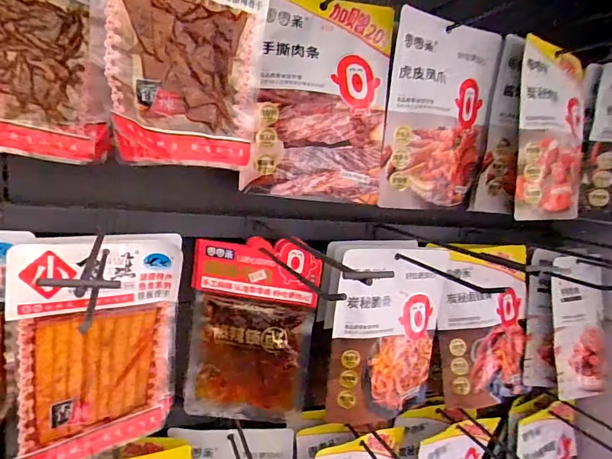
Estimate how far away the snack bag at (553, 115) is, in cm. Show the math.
Endpoints: (552, 44), (543, 220)
Physical size ≈ 25.2 cm
Size in the image = √((552 - 543)² + (220 - 44)²) = 176 px
Focal length ≈ 410 px
Depth = focal length · physical size / size in the image = 410 · 25.2 / 176 = 58.7 cm
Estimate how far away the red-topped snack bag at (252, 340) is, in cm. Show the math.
Endpoints: (254, 236), (254, 420)
Physical size ≈ 24.1 cm
Size in the image = 420 - 236 = 184 px
Depth = focal length · physical size / size in the image = 410 · 24.1 / 184 = 53.7 cm
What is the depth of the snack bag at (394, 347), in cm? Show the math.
Endpoints: (397, 248), (371, 424)
Physical size ≈ 25.2 cm
Size in the image = √((397 - 371)² + (424 - 248)²) = 178 px
Depth = focal length · physical size / size in the image = 410 · 25.2 / 178 = 58.0 cm
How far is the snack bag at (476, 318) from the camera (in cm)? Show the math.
Endpoints: (482, 245), (478, 409)
Physical size ≈ 26.4 cm
Size in the image = √((482 - 478)² + (409 - 245)²) = 164 px
Depth = focal length · physical size / size in the image = 410 · 26.4 / 164 = 66.0 cm
